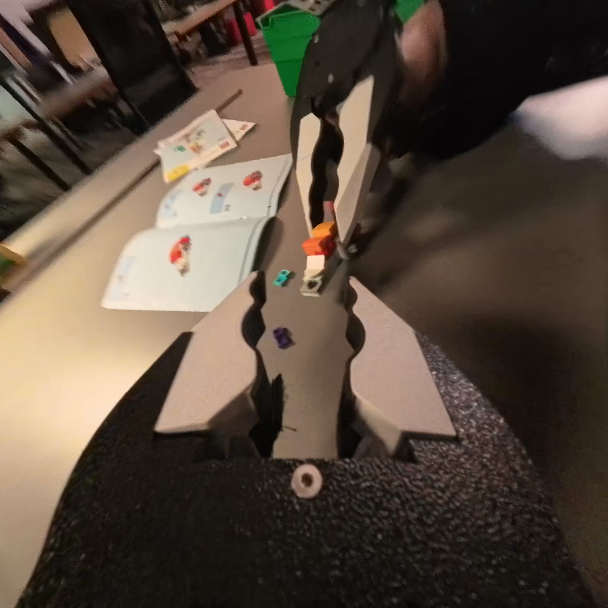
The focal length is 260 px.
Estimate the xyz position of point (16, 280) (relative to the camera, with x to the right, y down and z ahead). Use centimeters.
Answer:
(-41.1, -3.4, 36.5)

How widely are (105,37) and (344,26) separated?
204.7 cm

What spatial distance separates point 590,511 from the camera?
11.0 cm

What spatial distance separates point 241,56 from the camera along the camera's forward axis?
12.475ft

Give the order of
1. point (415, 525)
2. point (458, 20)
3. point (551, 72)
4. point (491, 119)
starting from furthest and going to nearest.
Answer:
1. point (491, 119)
2. point (551, 72)
3. point (458, 20)
4. point (415, 525)

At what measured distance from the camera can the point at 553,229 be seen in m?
0.188

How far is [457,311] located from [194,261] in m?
0.240

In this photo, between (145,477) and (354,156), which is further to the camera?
(354,156)

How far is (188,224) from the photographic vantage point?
1.053ft

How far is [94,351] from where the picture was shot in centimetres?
24.7

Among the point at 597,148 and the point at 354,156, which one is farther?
the point at 597,148

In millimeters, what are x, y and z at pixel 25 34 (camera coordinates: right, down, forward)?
(-3684, -3571, 3374)

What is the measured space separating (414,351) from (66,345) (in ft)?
1.091

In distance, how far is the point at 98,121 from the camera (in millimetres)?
3374

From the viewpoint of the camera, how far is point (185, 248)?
27.2 cm

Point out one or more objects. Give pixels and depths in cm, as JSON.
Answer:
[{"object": "open instruction booklet", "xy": [197, 256], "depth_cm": 26.3}, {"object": "assembly", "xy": [317, 253], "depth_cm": 18.6}]

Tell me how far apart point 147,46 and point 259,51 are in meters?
3.049

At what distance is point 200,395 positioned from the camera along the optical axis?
2.77 inches
